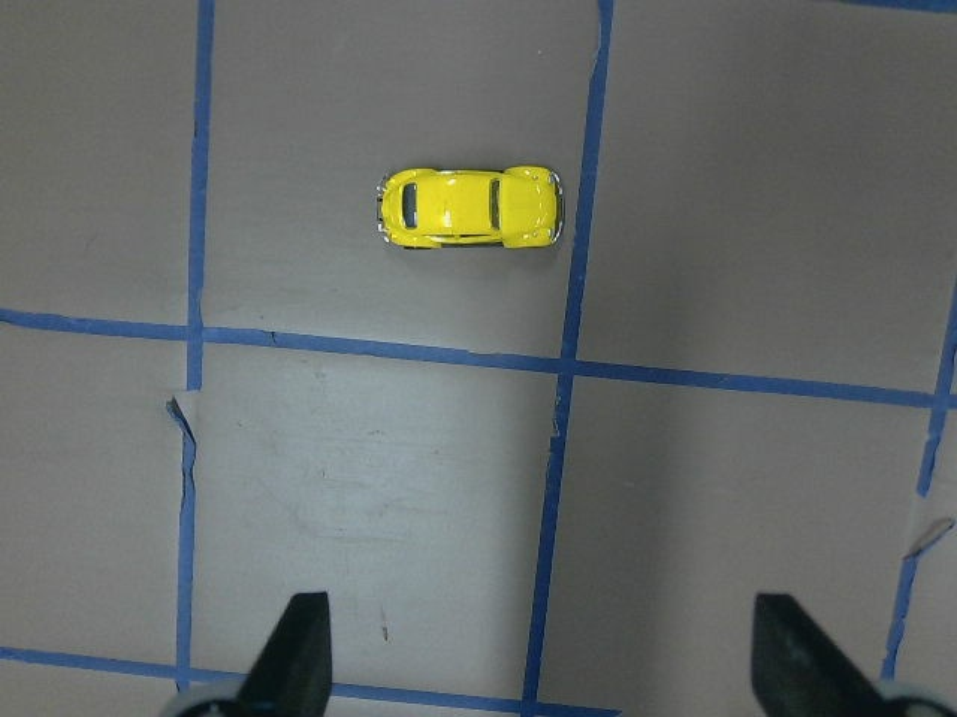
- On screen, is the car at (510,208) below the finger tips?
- No.
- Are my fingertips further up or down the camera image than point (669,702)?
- Up.
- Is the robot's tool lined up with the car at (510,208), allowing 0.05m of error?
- No.
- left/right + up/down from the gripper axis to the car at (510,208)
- Right 0.4cm / up 12.0cm.
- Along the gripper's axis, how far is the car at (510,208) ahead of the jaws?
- 25.7cm.
